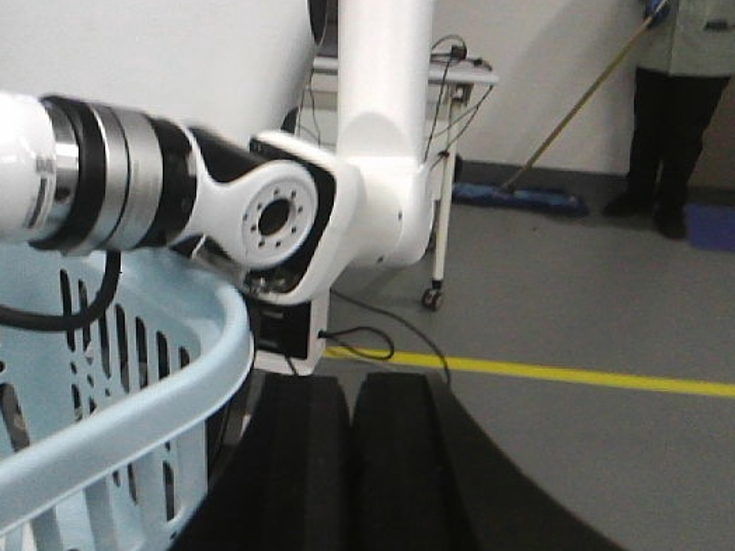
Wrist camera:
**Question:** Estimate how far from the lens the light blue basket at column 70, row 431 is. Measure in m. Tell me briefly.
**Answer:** From the lens, the light blue basket at column 70, row 431 is about 0.234 metres away.

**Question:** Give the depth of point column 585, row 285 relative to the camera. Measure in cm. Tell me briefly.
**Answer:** From the lens, point column 585, row 285 is about 257.9 centimetres away.

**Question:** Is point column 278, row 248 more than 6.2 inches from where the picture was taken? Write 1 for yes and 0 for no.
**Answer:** 1

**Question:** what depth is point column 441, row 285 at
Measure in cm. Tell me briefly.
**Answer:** Seen from the camera, point column 441, row 285 lies at a depth of 229.2 centimetres.

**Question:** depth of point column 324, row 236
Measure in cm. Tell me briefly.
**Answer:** From where the picture was taken, point column 324, row 236 is about 34.7 centimetres away.

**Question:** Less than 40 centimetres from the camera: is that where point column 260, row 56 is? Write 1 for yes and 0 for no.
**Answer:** 0

